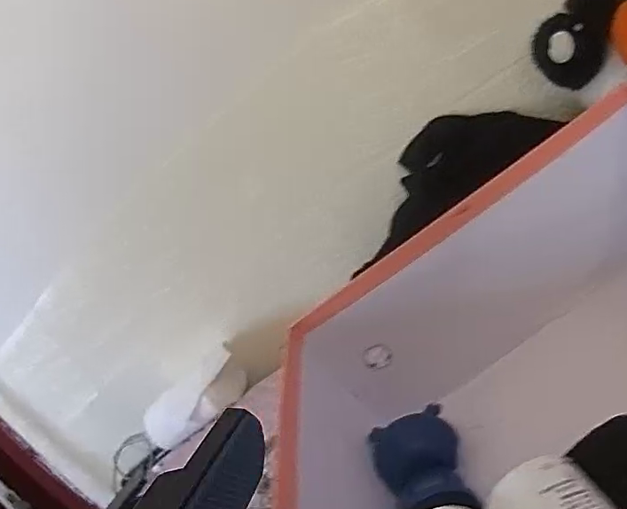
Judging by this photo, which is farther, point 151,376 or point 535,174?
point 151,376

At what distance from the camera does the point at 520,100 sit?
2.211 ft

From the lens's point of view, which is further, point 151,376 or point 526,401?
point 151,376

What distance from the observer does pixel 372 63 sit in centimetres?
68.0

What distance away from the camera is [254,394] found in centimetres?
76.3

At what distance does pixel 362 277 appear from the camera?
39.7cm

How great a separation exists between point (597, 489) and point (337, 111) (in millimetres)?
605

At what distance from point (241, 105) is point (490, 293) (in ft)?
1.525

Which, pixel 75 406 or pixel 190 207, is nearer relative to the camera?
pixel 190 207

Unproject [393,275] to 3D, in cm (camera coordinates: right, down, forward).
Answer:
(5.7, 1.5, 38.6)

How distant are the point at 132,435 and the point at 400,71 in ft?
2.576

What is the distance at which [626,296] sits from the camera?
1.168 ft

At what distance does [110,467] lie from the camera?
1002 millimetres

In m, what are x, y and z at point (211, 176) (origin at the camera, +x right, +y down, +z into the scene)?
(-0.147, -0.109, 0.761)

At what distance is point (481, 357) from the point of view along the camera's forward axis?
0.410 meters

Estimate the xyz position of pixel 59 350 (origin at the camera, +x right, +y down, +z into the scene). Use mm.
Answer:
(-470, 164, 907)

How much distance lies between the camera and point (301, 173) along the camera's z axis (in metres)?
0.746

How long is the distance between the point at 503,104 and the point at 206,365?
576 mm

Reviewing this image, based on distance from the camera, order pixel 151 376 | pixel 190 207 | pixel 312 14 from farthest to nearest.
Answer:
1. pixel 151 376
2. pixel 190 207
3. pixel 312 14

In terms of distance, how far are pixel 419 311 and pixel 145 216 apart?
1.732 ft

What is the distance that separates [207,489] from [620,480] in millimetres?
181

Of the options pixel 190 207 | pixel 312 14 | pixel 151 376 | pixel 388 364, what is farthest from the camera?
pixel 151 376

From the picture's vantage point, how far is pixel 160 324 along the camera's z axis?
33.85 inches
